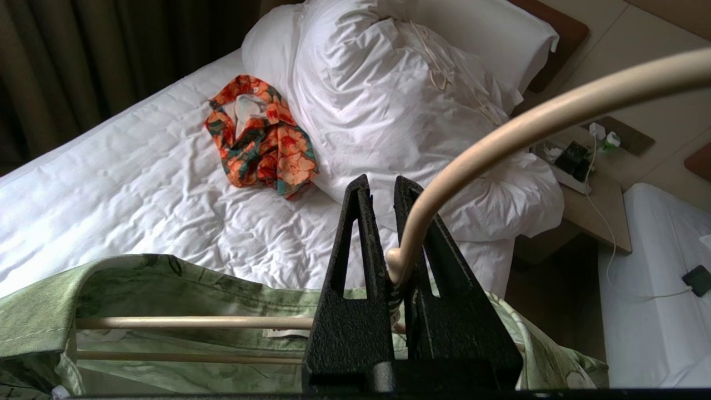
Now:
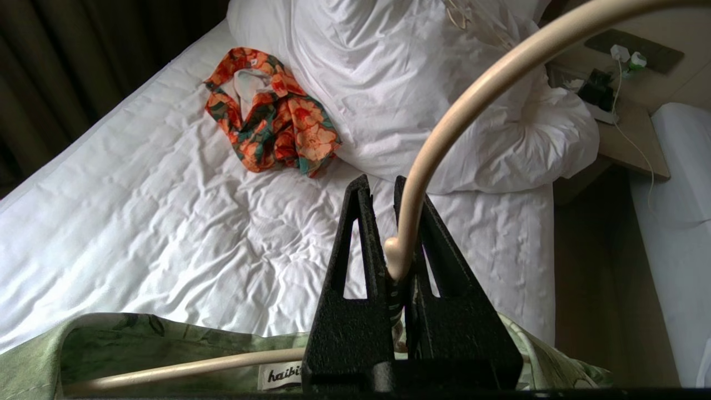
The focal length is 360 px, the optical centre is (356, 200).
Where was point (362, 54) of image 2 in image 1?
[349, 98]
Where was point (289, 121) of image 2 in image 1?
[275, 146]
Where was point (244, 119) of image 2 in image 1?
[237, 138]
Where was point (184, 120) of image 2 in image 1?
[183, 131]
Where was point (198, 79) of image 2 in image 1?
[204, 97]
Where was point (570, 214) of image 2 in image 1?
[543, 274]
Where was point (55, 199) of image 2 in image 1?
[51, 183]
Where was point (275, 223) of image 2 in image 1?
[245, 235]
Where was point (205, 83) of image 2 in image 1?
[209, 101]
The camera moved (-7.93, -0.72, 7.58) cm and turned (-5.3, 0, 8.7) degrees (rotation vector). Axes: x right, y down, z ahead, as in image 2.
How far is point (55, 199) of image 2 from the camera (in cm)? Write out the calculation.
In image 1: (51, 183)
Lens distortion: small
With the camera's turn undone = (51, 183) rotated by (5.3, 0, -8.7) degrees = (49, 196)
Parallax in x = 49 - 55 = -6 px, too small to triangulate
Depth by eye: about 72.0 cm
